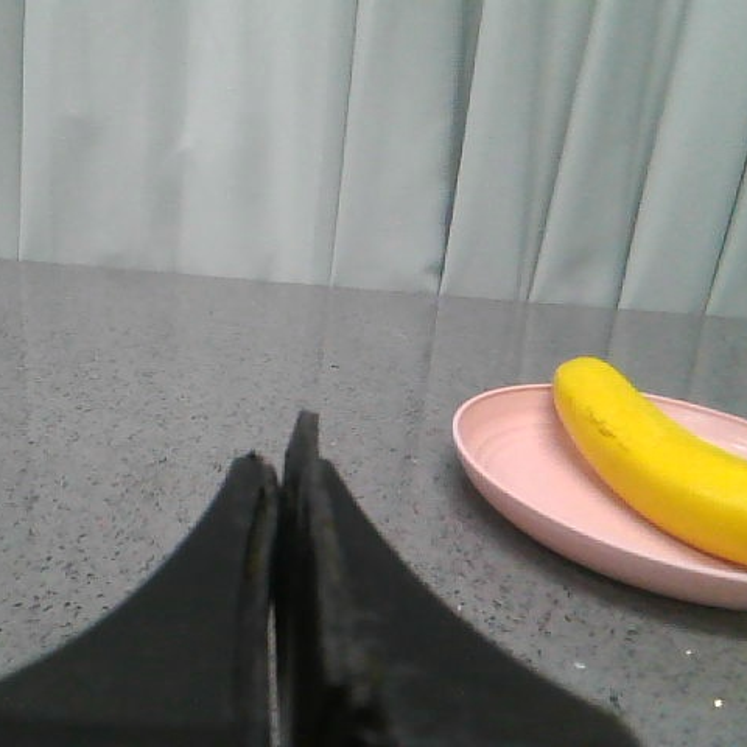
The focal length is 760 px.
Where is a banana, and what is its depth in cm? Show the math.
Position in the image: (719, 501)
Edges: (644, 516), (693, 435)
Size in the image = sqrt((693 - 644)**2 + (516 - 435)**2) = 95 px
True size ~ 4.3 cm
Depth = focal length * true size / size in the image = 760 * 4.3 / 95 = 34.4 cm
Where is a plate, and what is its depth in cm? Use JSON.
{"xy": [519, 458], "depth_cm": 39.7}
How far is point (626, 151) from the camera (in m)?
0.77
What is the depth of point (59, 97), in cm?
72.6
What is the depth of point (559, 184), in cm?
76.6
